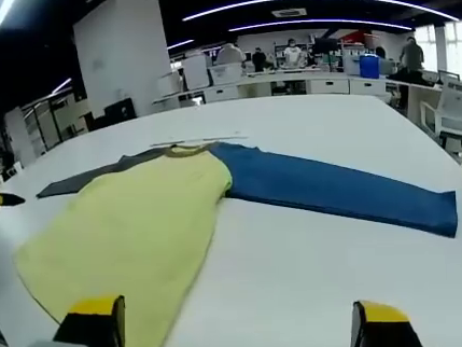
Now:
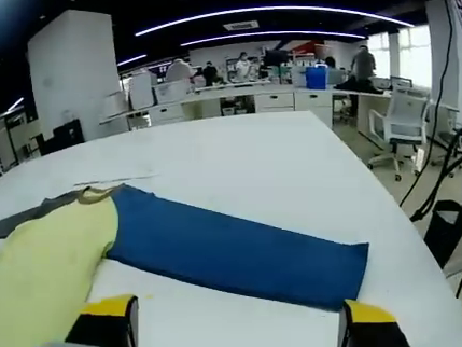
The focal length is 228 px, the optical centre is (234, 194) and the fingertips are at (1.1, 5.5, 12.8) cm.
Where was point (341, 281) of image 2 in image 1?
[440, 216]
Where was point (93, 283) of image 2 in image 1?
[217, 216]
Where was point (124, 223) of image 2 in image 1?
[236, 170]
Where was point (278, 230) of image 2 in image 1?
[379, 177]
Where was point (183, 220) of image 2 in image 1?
[295, 167]
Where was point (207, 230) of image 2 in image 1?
[321, 174]
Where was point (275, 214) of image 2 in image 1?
[370, 169]
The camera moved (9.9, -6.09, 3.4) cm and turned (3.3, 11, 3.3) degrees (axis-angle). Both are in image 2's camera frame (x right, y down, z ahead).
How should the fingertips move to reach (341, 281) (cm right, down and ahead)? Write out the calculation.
In image 1: (440, 216)
Lens distortion: too large to triangulate
Depth by eye ≈ 19.0 cm
Right of the camera ≈ 10.2 cm
Down from the camera ≈ 8.3 cm
Offset = (right, down, depth) - fingertips = (10.2, 8.3, 19.0) - (1.1, 5.5, 12.8) = (9.1, 2.8, 6.2) cm
Is that point where the fingertips would close? no
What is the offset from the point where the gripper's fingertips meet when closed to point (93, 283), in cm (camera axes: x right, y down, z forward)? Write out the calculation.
In image 1: (217, 216)
Lens distortion: too large to triangulate
Depth by eye ≈ 21.8 cm
Right of the camera ≈ -16.9 cm
Down from the camera ≈ 10.7 cm
Offset = (right, down, depth) - fingertips = (-16.9, 10.7, 21.8) - (1.1, 5.5, 12.8) = (-18.0, 5.2, 9.0) cm
Is that point where the fingertips would close? no
